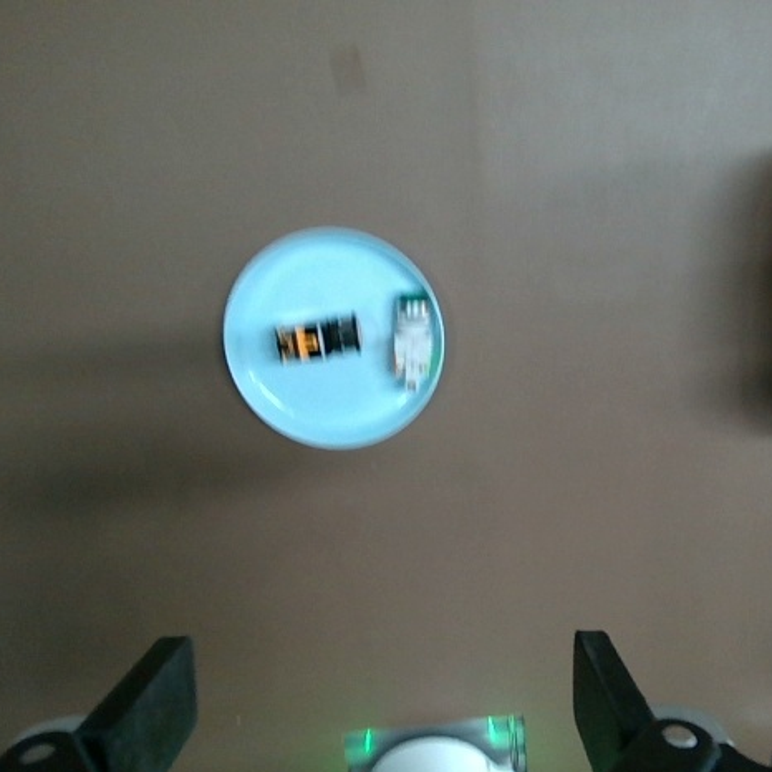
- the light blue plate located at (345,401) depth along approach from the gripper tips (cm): 41.2
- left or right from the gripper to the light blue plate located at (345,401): left
